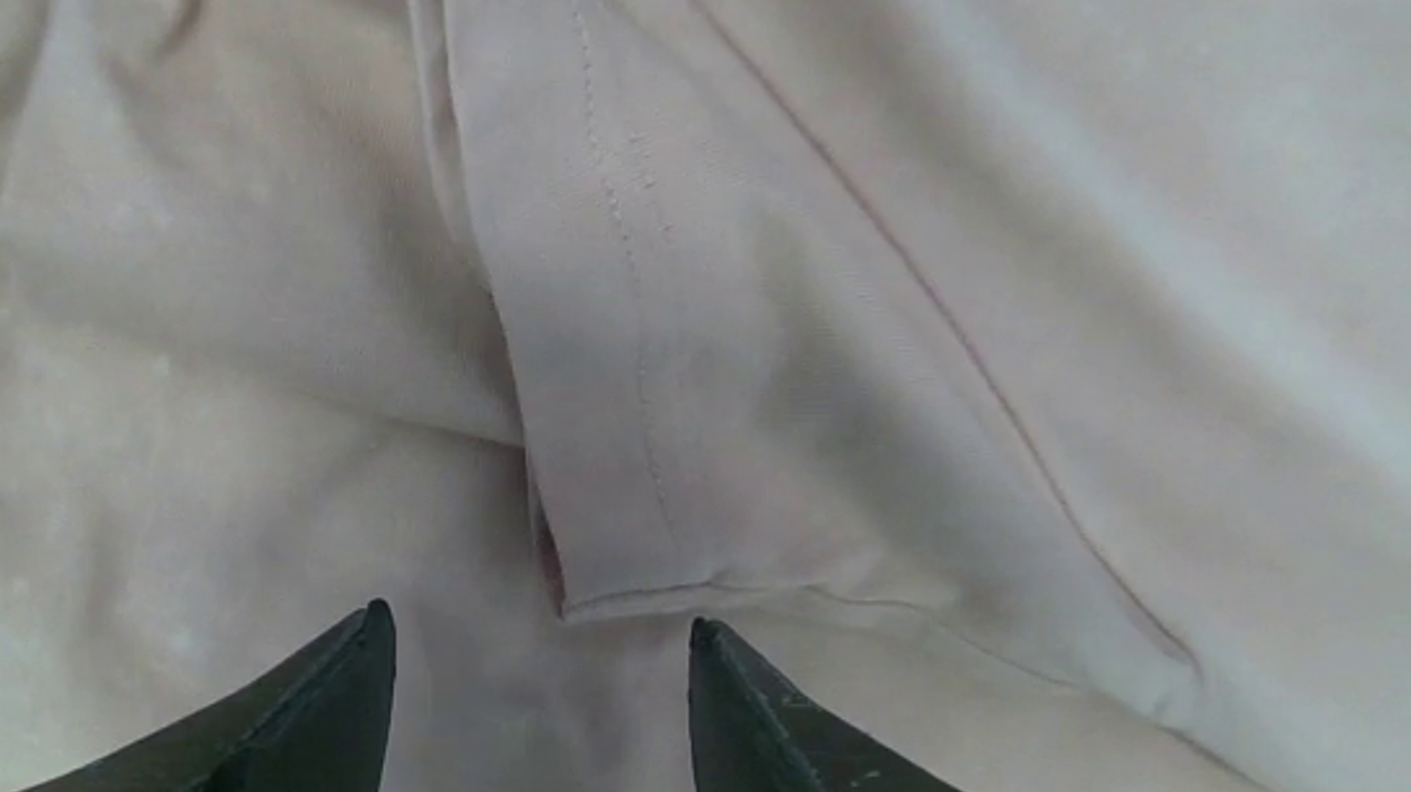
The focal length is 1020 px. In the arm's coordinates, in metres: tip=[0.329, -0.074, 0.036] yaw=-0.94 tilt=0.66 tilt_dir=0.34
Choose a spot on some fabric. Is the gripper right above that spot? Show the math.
Fabric: at (878, 278)
Going straight down, the gripper lands at: (516, 590)
Offset right in the image ≈ 0.059 m
Offset up in the image ≈ 0.051 m
Image right, in the arm's axes = (cos(yaw), sin(yaw)) = (cos(-0.94), sin(-0.94)) = (0.590, -0.808)
Image up, in the arm's axes = (-sin(yaw), cos(yaw)) = (0.808, 0.590)
Move = offset right × image right + offset up × image up = 0.059 × (0.590, -0.808) + 0.051 × (0.808, 0.590) = (0.076, -0.018) m
Target = tip + move = (0.329, -0.074) + (0.076, -0.018) = (0.405, -0.092) m
Distance to move = √(0.076² + (-0.018)²) = 0.078 m
Lined up (within 0.02 m)? 0.078 ≥ 0.02, so no
